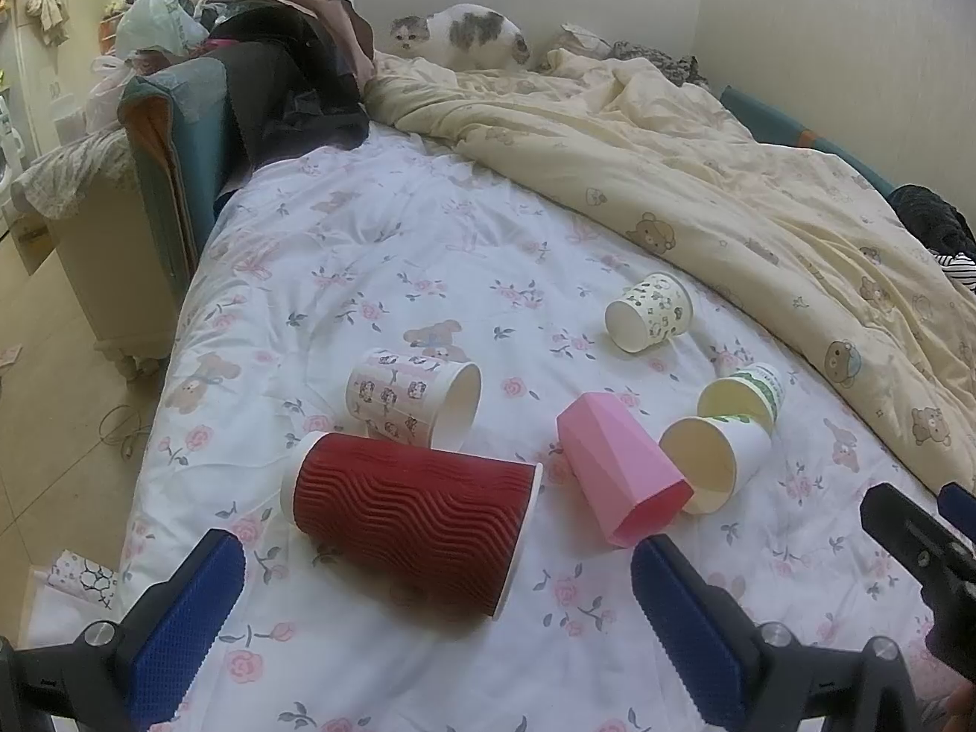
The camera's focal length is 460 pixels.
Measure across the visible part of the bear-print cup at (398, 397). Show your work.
True size: about 9.1 cm
Edges: (346, 389), (476, 409)
Size in pixels = sqrt((476 - 346)^2 + (409 - 389)^2) = 132 px
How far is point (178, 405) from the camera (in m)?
0.306
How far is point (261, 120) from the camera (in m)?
0.588
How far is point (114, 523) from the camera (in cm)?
71.6
